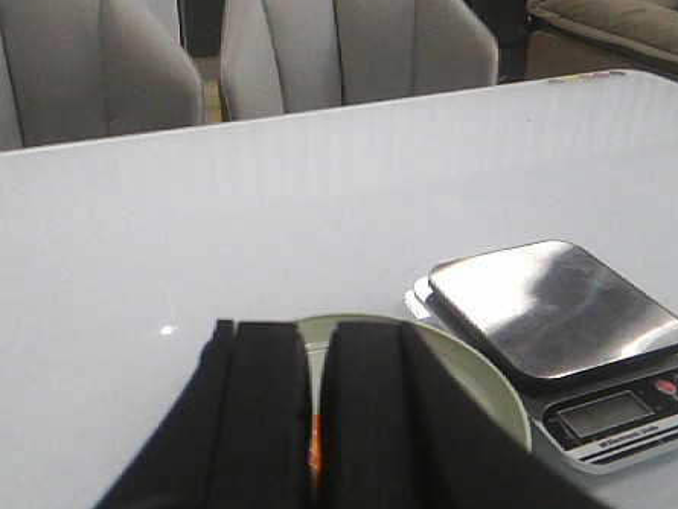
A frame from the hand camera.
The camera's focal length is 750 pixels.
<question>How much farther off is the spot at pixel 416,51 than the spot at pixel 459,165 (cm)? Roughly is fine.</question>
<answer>Roughly 47 centimeters</answer>
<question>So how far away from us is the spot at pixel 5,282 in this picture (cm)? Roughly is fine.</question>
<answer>Roughly 62 centimeters</answer>
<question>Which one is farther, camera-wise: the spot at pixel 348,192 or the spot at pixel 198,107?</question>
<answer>The spot at pixel 198,107</answer>
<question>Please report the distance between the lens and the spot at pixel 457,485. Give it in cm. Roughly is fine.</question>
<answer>Roughly 8 centimeters</answer>
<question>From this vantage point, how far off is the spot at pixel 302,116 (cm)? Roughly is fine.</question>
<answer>Roughly 98 centimeters</answer>
